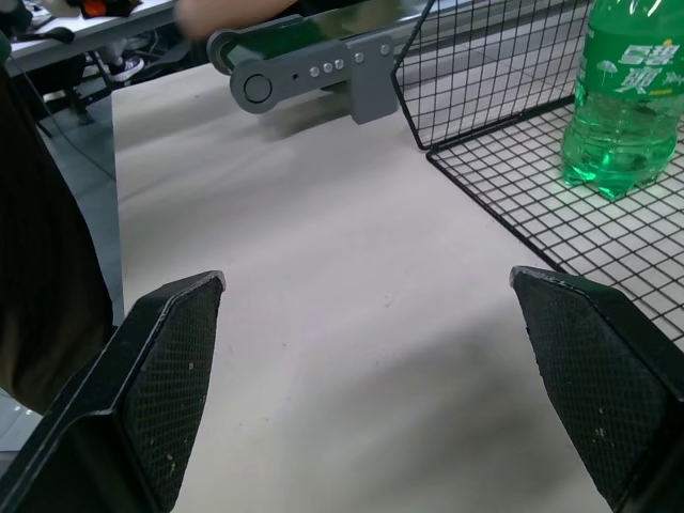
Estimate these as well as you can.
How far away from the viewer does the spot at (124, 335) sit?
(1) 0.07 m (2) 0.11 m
(1) 0.07 m
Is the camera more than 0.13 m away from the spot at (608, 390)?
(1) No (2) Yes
(1) No
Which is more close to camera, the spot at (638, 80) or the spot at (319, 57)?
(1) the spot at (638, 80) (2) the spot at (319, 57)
(1) the spot at (638, 80)
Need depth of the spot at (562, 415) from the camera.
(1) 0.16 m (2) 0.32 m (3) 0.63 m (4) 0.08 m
(4) 0.08 m
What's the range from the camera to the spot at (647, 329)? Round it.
0.07 m.
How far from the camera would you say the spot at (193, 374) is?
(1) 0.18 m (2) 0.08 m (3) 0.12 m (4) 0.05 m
(2) 0.08 m
